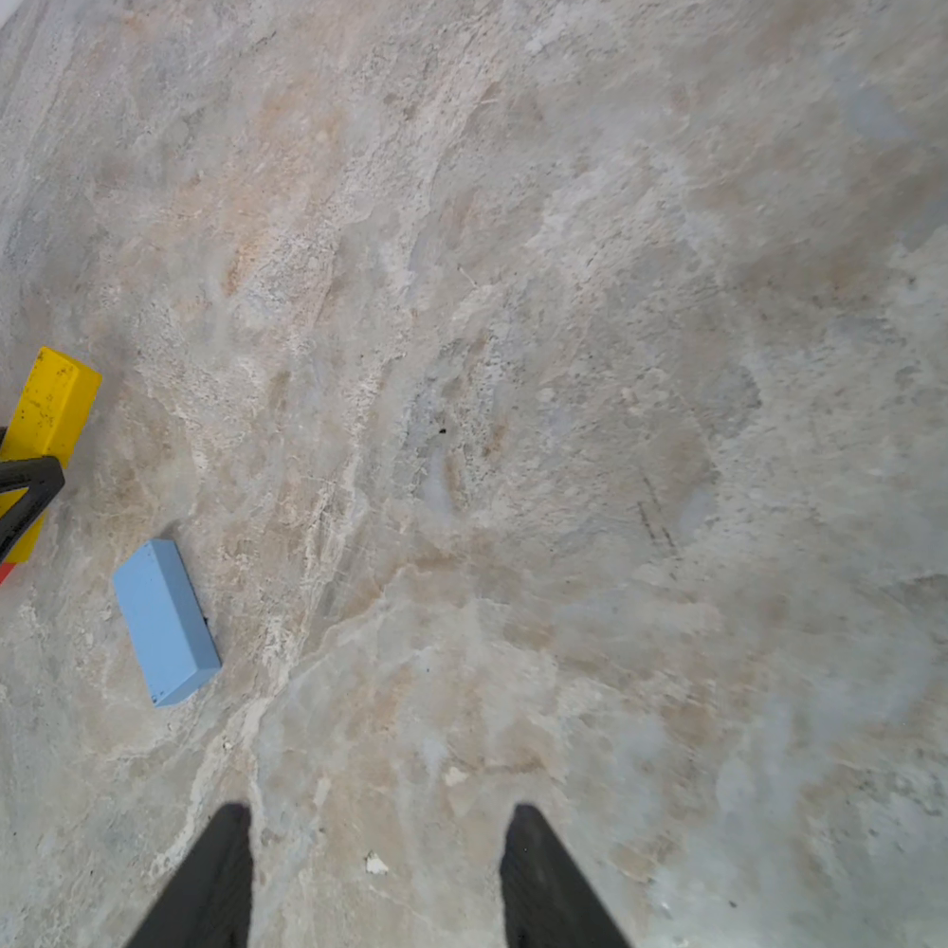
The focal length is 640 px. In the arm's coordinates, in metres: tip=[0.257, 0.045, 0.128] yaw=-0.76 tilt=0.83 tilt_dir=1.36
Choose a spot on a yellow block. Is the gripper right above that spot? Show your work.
Yellow block: pixel (65, 384)
Where the gripper would land: (577, 731)
Offset right in the image ≈ -0.210 m
Offset up in the image ≈ 0.128 m
Image right, in the arm's axes = (cos(yaw), sin(yaw)) = (cos(-0.76), sin(-0.76)) = (0.725, -0.689)
Image up, in the arm's axes = (-sin(yaw), cos(yaw)) = (0.689, 0.725)
Move = offset right × image right + offset up × image up = -0.210 × (0.725, -0.689) + 0.128 × (0.689, 0.725) = (-0.064, 0.237) m
Target = tip + move = (0.257, 0.045) + (-0.064, 0.237) = (0.193, 0.282) m
Length of the move = √((-0.064)² + 0.237²) = 0.245 m
Lined up (within 0.02 m)? 0.245 ≥ 0.02, so no
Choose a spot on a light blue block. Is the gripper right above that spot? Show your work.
Light blue block: pixel (160, 609)
Where the gripper would land: (577, 731)
Offset right in the image ≈ -0.169 m
Offset up in the image ≈ 0.035 m
Image right, in the arm's axes = (cos(yaw), sin(yaw)) = (cos(-0.76), sin(-0.76)) = (0.725, -0.689)
Image up, in the arm's axes = (-sin(yaw), cos(yaw)) = (0.689, 0.725)
Move = offset right × image right + offset up × image up = -0.169 × (0.725, -0.689) + 0.035 × (0.689, 0.725) = (-0.098, 0.142) m
Target = tip + move = (0.257, 0.045) + (-0.098, 0.142) = (0.159, 0.187) m
Length of the move = √((-0.098)² + 0.142²) = 0.173 m
Lined up (within 0.02 m)? 0.173 ≥ 0.02, so no
